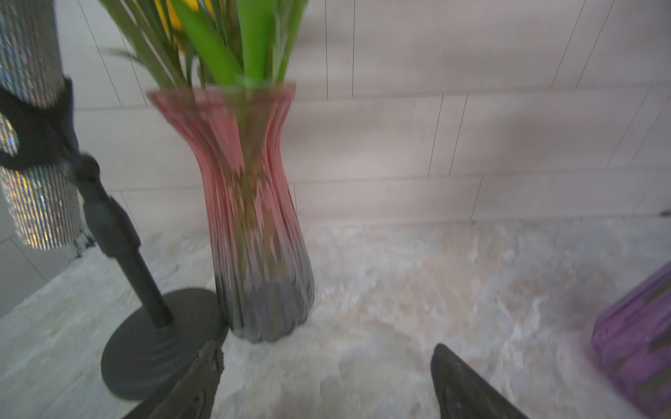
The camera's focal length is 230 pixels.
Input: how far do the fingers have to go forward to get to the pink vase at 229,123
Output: 9.0 cm
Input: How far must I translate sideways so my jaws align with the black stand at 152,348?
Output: left 16.6 cm
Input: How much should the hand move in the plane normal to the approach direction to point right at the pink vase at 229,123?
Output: left 6.2 cm, up 6.9 cm
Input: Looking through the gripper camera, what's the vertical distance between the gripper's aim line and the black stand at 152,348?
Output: down 11.6 cm
